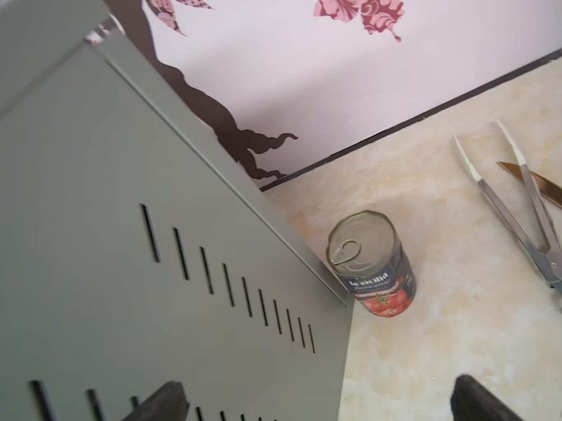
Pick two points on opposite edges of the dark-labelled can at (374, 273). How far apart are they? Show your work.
Physical span ≈ 12.1 cm
Edges: (349, 216), (393, 316)
Apparent span = √((393 - 349)² + (316 - 216)²) = 109 px
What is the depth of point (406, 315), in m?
0.326
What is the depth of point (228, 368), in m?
0.180
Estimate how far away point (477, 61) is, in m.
0.466
